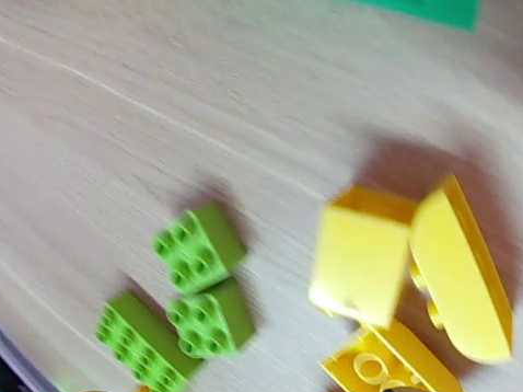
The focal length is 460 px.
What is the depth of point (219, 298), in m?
0.206
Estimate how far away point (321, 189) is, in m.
0.186
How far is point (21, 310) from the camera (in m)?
0.355
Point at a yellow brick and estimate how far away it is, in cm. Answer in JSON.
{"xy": [362, 250], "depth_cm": 14.9}
